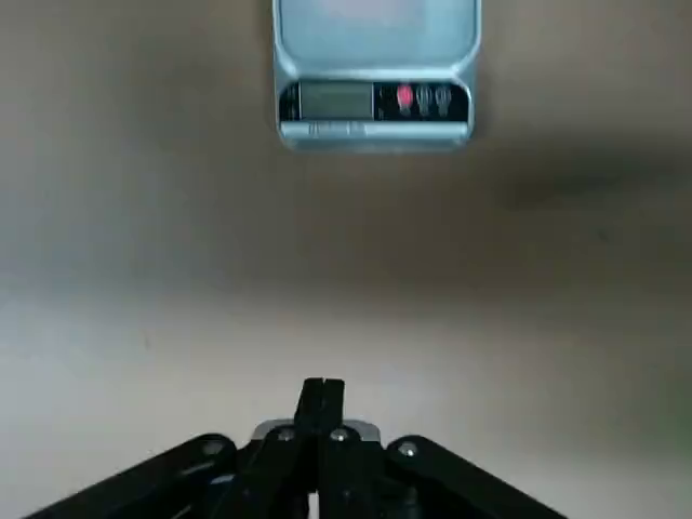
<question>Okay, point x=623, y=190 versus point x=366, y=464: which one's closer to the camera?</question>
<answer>point x=366, y=464</answer>
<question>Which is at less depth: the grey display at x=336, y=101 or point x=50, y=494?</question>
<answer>the grey display at x=336, y=101</answer>
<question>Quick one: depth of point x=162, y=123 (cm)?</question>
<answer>31.9 centimeters</answer>
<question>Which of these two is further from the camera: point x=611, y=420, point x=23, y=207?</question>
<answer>point x=611, y=420</answer>
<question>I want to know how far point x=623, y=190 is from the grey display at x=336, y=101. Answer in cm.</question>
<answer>25.3 centimeters</answer>
